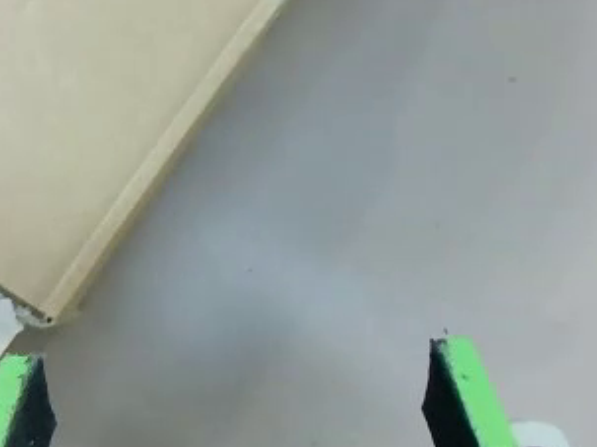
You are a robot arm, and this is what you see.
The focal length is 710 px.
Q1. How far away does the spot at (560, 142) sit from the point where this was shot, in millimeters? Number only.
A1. 347

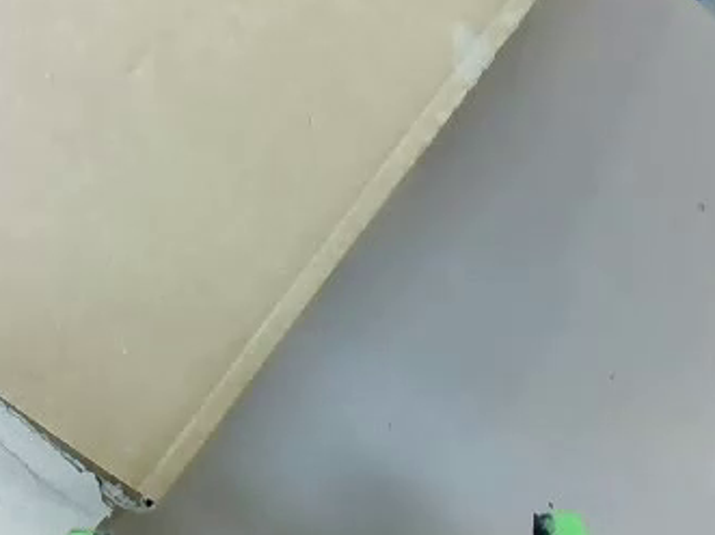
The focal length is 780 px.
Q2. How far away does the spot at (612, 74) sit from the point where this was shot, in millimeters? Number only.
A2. 312

